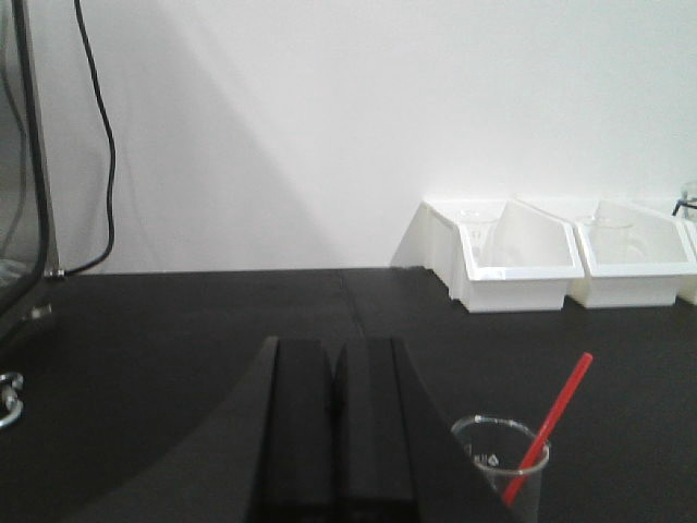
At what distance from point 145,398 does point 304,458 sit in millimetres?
470

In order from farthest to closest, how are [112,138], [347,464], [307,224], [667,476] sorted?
[307,224]
[112,138]
[667,476]
[347,464]

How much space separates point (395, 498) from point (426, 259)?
82.6 cm

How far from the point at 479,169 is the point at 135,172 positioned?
1.781 feet

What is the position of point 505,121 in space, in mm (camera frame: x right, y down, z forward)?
(272, -187, 866)

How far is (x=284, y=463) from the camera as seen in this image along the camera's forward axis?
0.264ft

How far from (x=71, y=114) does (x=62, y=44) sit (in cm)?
9.8

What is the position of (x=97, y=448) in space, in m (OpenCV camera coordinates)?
(-0.191, 0.168, 0.433)

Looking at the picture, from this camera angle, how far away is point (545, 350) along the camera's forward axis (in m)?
0.609

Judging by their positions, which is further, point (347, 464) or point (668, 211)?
point (668, 211)

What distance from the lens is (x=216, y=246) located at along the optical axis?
0.860m

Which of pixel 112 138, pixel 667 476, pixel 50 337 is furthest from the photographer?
pixel 112 138

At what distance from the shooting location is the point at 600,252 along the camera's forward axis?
2.477ft

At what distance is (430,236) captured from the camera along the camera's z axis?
859mm

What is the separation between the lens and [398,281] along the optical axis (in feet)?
2.705

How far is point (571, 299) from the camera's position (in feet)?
2.488

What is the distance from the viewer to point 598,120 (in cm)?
88.3

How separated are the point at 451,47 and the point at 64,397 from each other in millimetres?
695

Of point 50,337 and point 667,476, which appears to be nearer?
point 667,476

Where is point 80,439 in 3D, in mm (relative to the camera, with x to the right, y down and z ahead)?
(-210, 166, 444)

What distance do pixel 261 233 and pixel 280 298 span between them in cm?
14.9

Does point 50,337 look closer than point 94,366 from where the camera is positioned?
No

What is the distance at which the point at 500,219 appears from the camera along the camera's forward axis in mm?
881
